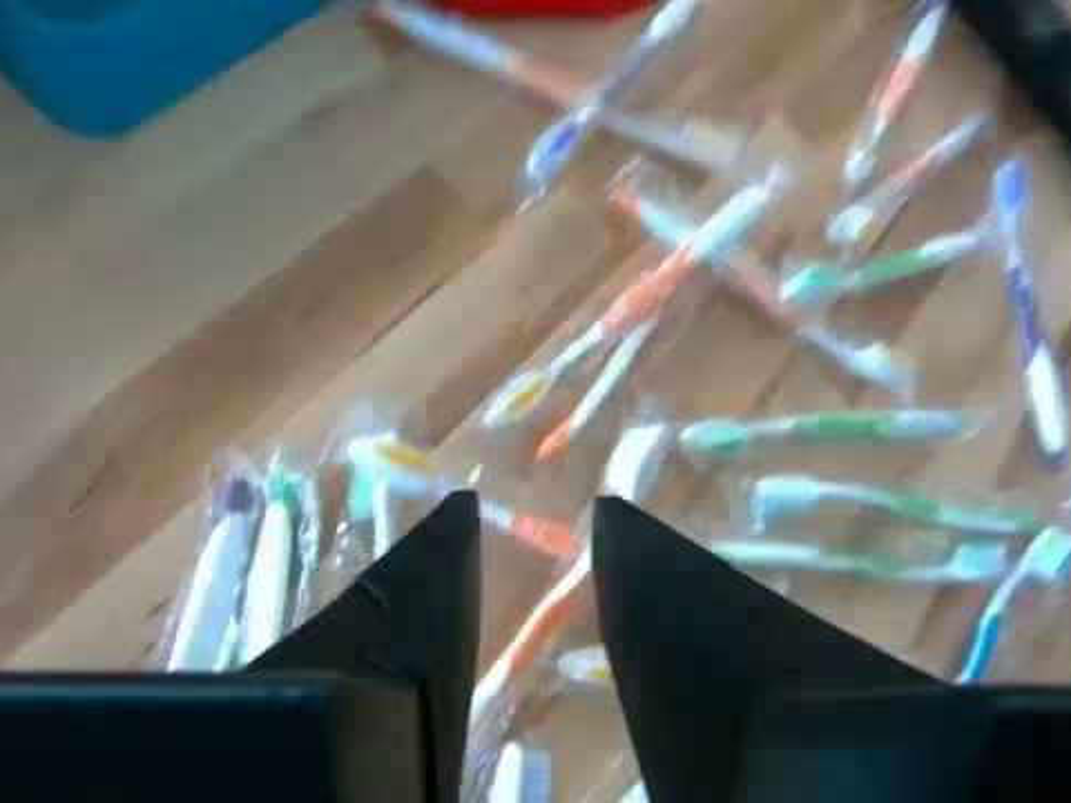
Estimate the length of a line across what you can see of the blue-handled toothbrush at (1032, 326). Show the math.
Physical size ≈ 19.0 cm
Edge pixels: (1003, 165), (1059, 470)
Apparent size = √((1059 − 1003)² + (470 − 165)²) = 310 px
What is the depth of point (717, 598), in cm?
7.1
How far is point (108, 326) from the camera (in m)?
0.239
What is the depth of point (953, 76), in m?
0.449
